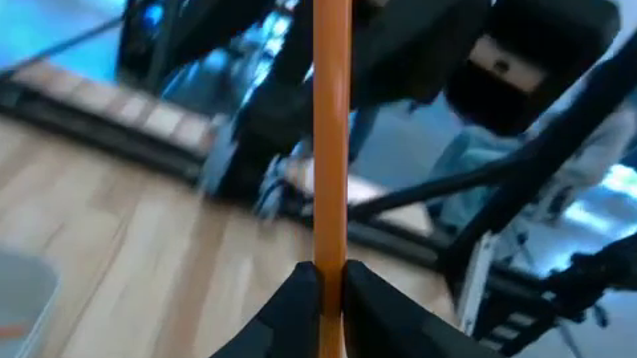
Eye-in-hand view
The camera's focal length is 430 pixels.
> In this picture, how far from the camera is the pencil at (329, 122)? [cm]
I'd estimate 9.5 centimetres.
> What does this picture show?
It shows a close view of a thin orange stick at a dark gripper's tips, above a blurry wooden table with black equipment behind it.
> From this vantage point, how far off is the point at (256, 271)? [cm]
The point at (256, 271) sits about 54.4 centimetres away.
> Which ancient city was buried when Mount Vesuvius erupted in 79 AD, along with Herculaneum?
Pompeii was buried by that eruption.
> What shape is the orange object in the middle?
It is long, thin and straight, like a stick.
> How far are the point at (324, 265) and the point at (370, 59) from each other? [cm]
~8.2 centimetres
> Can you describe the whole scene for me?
A slim orange stick stands upright in the foreground, with dark gripper tips around its lower part. Behind it, out of focus, are a light wooden tabletop and a number of black bars and mechanical-looking parts. The background has a bluish tint with some bright patches.
